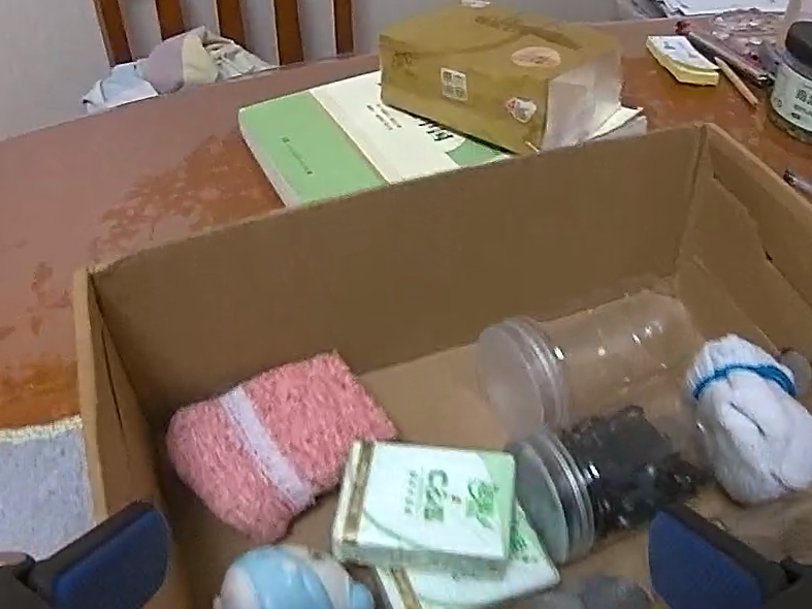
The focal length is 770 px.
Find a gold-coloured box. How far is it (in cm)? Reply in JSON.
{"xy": [491, 70], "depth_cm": 42.6}
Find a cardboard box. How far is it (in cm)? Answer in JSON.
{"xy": [378, 256], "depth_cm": 31.5}
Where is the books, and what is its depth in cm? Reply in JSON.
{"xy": [357, 132], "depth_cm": 48.2}
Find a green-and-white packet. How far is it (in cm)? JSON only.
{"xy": [429, 504], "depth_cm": 27.3}
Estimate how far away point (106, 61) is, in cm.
103.7
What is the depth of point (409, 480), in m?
0.28
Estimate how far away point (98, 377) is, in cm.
23.5
